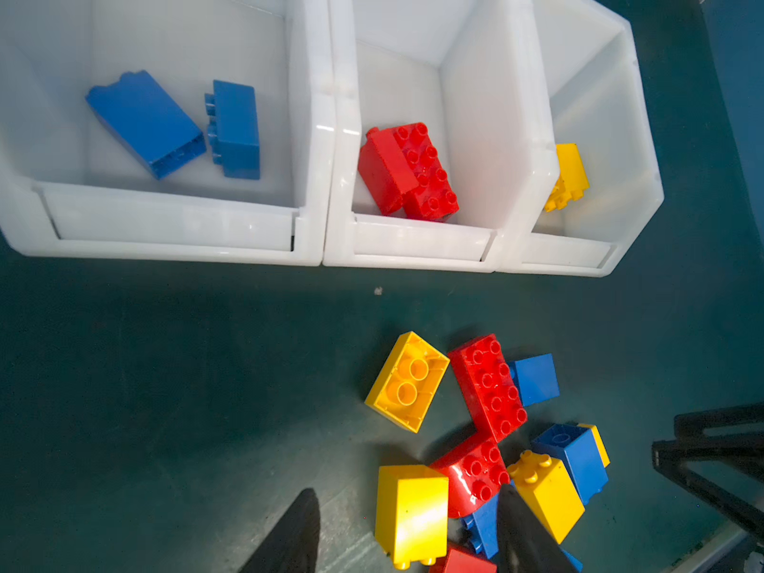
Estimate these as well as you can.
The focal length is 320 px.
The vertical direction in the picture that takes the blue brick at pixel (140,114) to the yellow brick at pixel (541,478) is down.
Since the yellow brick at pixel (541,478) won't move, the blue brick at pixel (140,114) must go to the right in the image to meet it.
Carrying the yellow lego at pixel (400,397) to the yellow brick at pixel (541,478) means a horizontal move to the right in the frame.
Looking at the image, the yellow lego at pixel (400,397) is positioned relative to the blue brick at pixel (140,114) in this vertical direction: down.
